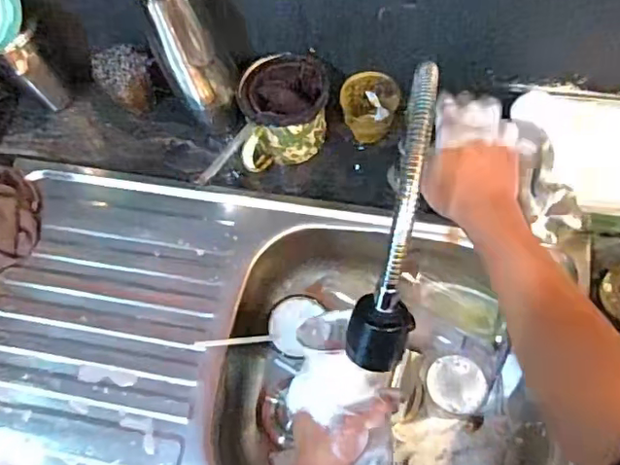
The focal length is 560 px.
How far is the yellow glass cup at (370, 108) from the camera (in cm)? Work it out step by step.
Opposite edges: (370, 70), (370, 145)
Actual size: about 9.4 cm
Size in pixels = 145 - 70 = 75 px
Distance = focal length * actual size / size in pixels = 560 * 9.4 / 75 = 70.2 cm
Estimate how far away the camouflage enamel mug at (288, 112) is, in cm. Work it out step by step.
Opposite edges: (282, 53), (282, 165)
Actual size: about 13.9 cm
Size in pixels = 165 - 53 = 112 px
Distance = focal length * actual size / size in pixels = 560 * 13.9 / 112 = 69.5 cm
